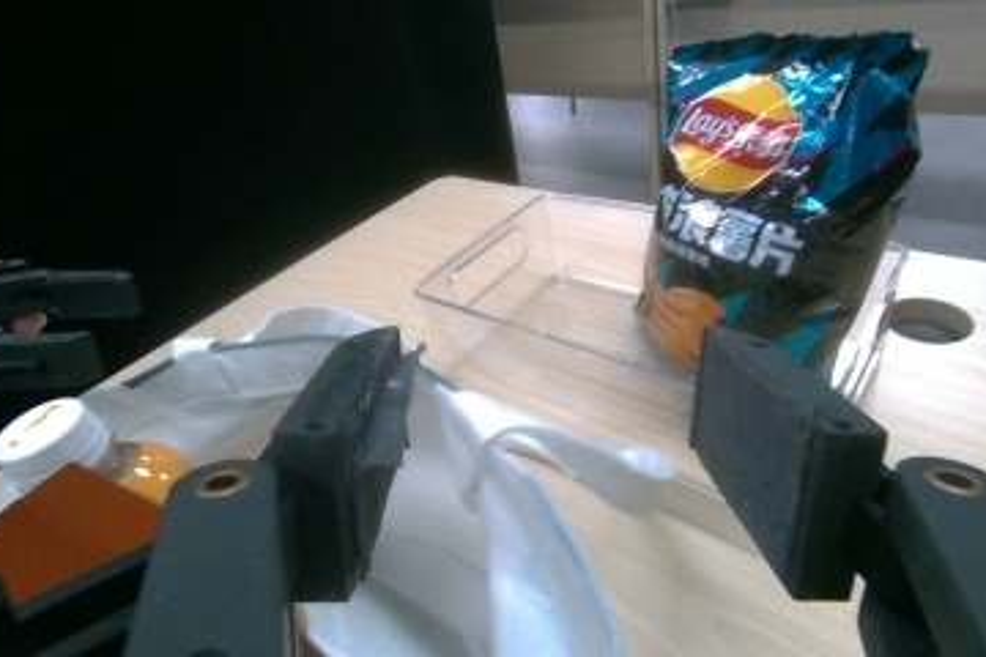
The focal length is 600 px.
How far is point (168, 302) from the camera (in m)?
1.302
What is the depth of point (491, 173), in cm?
158.4
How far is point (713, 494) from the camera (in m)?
0.316
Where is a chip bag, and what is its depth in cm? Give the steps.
Location: (792, 132)
Edge pixels: (667, 185), (895, 212)
Size in pixels = √((895 - 667)² + (212 - 185)²) = 230 px
Actual size ≈ 10.2 cm
Depth = focal length · actual size / size in pixels = 600 · 10.2 / 230 = 26.6 cm
